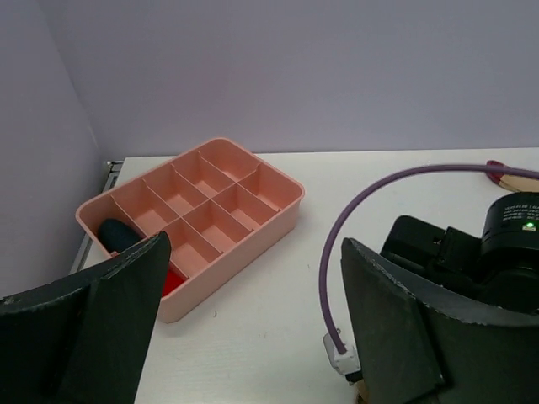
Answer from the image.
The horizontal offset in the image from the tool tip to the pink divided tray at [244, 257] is three centimetres to the left.
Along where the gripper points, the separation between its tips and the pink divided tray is eighteen centimetres.
